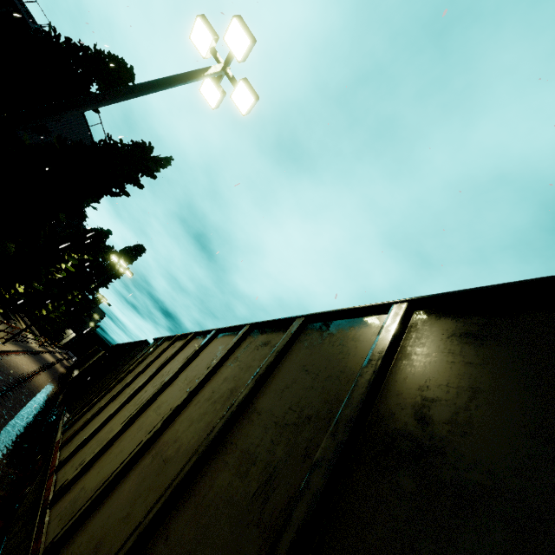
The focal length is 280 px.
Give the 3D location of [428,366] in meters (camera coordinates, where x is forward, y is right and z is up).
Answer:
(1.55, 0.84, -0.50)

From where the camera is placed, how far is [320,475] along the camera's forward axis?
4.34 feet

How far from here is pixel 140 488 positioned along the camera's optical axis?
2350 mm

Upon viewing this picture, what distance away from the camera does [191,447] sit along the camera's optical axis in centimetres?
239

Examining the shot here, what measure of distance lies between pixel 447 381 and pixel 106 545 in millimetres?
2618

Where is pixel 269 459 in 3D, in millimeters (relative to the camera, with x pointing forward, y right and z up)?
(1722, -51, -1127)

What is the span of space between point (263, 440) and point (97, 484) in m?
2.34

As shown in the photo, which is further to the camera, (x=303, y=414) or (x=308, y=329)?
(x=308, y=329)

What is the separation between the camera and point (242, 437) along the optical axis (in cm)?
206

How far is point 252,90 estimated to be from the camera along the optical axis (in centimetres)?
771

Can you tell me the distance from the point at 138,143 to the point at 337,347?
69.7ft

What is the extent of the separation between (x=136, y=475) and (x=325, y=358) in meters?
2.10

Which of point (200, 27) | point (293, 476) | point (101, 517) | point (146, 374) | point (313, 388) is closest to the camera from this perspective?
point (293, 476)

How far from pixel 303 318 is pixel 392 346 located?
1.23 meters

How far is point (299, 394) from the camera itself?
206 cm

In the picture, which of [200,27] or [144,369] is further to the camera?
[200,27]

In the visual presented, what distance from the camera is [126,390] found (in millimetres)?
5621

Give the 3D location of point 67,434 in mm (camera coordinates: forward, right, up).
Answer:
(5746, -4354, -3241)

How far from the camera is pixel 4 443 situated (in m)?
8.00

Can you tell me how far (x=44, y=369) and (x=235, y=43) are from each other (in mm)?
30172

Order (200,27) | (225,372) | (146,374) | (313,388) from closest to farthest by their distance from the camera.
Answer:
(313,388), (225,372), (146,374), (200,27)

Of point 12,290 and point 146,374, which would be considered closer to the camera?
point 146,374

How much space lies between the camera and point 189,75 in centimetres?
691
